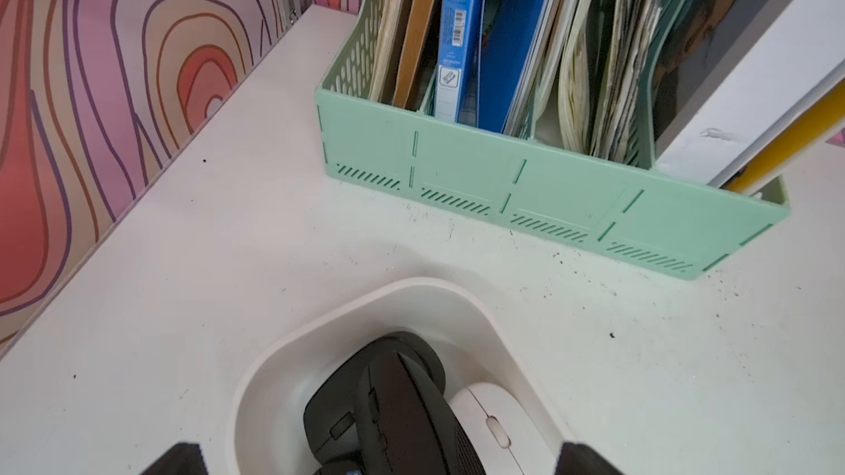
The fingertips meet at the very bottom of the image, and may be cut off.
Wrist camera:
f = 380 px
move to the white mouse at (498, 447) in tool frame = 6 centimeters right, 8 centimeters down, 7 centimeters forward.
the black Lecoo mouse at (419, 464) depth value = 18 centimeters.
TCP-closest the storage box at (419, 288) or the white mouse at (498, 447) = The white mouse.
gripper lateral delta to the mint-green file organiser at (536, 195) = 12 centimeters right.
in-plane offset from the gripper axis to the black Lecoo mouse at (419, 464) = 2 centimeters right, 8 centimeters down.
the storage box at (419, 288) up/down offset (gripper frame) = 4 centimeters down.
